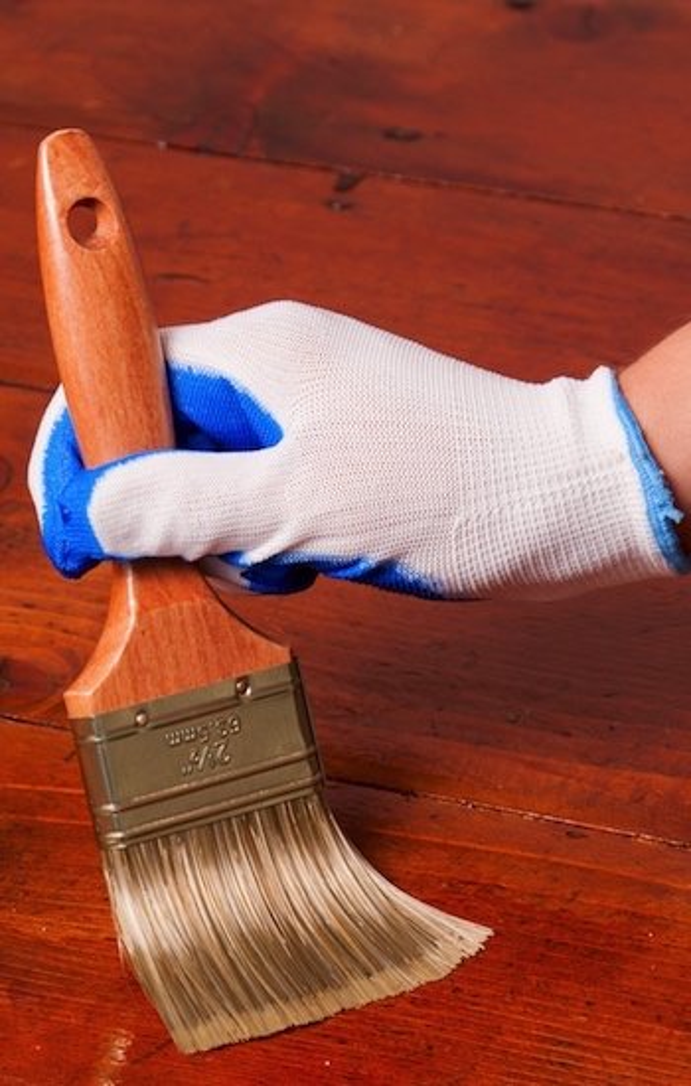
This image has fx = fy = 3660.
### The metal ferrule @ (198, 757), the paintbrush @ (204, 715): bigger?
the paintbrush

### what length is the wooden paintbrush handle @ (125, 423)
about 154 millimetres

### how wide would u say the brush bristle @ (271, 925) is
about 63 millimetres

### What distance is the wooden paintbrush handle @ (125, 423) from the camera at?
about 981 millimetres

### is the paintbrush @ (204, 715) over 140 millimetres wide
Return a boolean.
false

